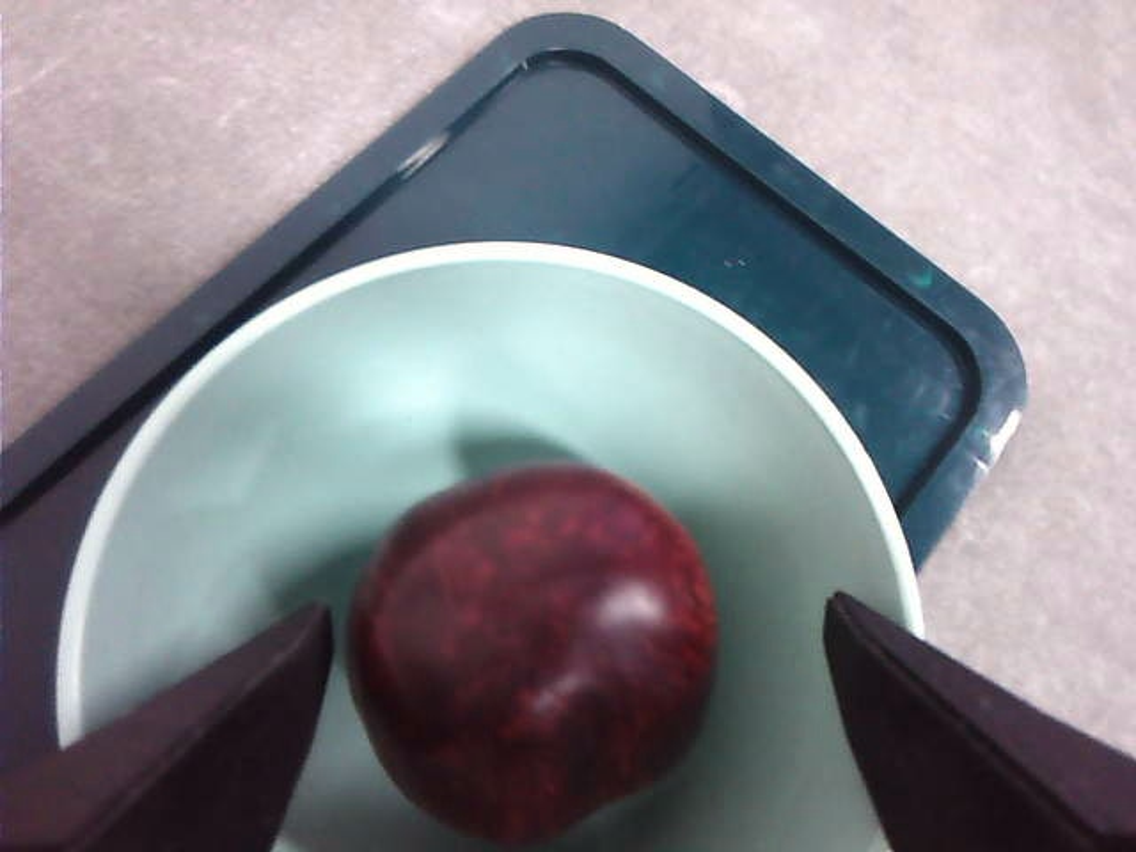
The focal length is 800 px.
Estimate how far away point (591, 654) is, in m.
0.110
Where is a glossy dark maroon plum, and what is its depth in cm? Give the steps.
Position in the image: (533, 671)
Edge pixels: (364, 721), (708, 578)
Size in pixels = √((708 - 364)² + (721 - 578)²) = 373 px
Physical size ≈ 5.5 cm
Distance from the camera = focal length · physical size / size in pixels = 800 · 5.5 / 373 = 11.8 cm
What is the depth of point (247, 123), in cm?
20.5
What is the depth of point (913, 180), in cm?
22.3
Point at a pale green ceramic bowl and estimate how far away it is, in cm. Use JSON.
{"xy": [215, 460], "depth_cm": 12.6}
